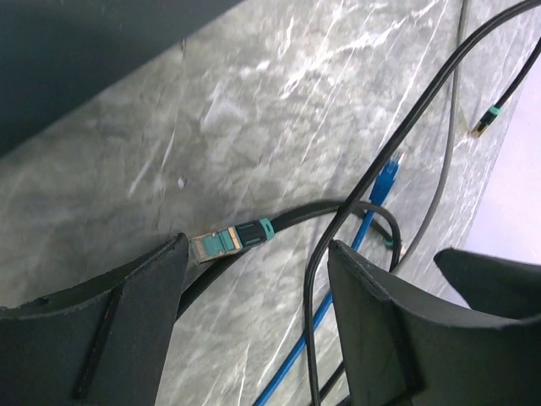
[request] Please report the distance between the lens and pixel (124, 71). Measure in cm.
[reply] 9.0 centimeters
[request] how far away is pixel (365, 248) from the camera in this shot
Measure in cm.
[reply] 29.5 centimeters
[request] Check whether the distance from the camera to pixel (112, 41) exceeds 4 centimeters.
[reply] yep
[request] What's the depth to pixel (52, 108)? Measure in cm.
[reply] 8.1 centimeters
